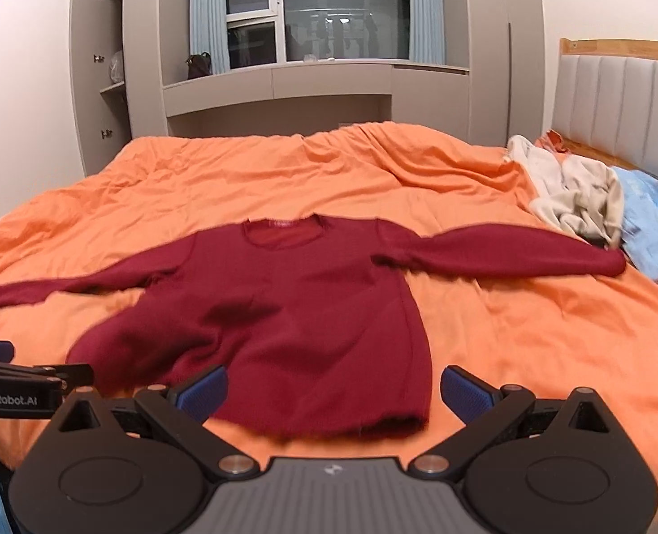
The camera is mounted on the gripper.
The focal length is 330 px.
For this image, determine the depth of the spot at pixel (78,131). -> I'd say 1.54 m.
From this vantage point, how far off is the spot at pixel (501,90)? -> I'd estimate 1.65 m.
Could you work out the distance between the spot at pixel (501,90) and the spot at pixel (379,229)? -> 1.75 m or so.
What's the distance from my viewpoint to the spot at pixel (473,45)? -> The spot at pixel (473,45) sits about 1.52 m away.
